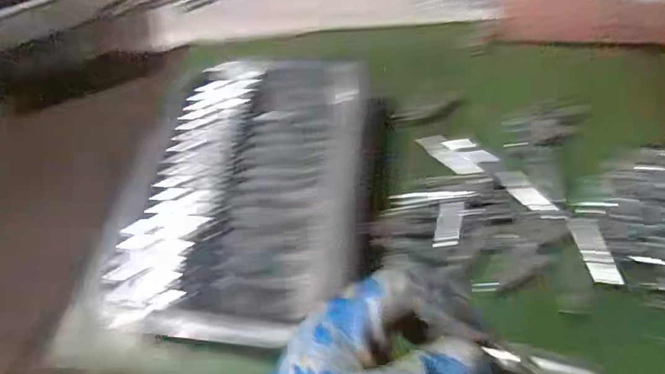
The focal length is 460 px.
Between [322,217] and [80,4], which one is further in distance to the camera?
[80,4]

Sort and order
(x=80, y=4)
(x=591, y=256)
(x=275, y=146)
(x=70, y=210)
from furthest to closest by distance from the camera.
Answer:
(x=70, y=210) → (x=80, y=4) → (x=275, y=146) → (x=591, y=256)

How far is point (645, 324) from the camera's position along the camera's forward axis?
32.2 cm

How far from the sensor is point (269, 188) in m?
0.381

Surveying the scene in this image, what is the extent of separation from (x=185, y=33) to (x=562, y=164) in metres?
0.436

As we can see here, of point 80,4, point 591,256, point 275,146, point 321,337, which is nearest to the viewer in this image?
point 321,337

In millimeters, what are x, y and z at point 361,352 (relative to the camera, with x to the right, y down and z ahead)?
(12, 71, 202)

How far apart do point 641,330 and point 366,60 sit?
0.305 metres

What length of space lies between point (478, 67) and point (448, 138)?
8.9 cm

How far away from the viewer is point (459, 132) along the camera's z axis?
40.9 centimetres

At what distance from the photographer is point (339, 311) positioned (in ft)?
0.682

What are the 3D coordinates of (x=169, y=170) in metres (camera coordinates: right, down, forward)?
(-0.142, -0.015, 0.393)

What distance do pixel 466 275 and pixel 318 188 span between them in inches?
5.07

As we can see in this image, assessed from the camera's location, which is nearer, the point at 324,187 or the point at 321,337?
the point at 321,337

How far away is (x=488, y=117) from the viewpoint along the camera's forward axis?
41.2 centimetres

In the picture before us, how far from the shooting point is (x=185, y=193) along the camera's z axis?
0.382 meters

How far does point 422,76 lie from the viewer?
449 millimetres

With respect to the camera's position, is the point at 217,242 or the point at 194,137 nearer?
the point at 217,242

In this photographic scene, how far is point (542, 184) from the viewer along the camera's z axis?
37.5cm

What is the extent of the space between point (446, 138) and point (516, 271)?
0.125 m

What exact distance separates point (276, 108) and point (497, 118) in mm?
196

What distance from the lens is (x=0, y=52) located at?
1.566ft

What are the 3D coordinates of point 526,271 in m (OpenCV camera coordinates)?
(0.138, 0.060, 0.341)
